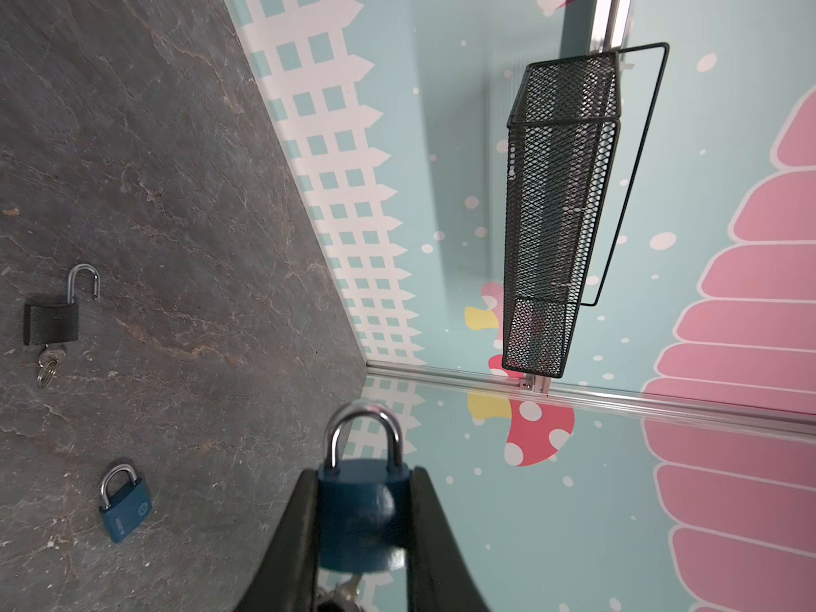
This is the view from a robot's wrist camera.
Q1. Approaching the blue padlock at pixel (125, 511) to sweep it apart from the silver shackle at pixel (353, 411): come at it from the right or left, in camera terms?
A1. Right.

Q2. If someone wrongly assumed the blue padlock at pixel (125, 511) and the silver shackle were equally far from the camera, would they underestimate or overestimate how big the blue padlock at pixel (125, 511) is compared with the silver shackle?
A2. Underestimate.

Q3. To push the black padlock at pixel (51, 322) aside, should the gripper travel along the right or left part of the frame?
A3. Left.

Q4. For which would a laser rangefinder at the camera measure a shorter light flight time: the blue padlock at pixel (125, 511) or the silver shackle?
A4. The silver shackle.

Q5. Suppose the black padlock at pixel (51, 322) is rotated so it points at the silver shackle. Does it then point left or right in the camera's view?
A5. Right.

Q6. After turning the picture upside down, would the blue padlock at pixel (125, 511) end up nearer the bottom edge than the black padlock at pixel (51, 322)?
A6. No.

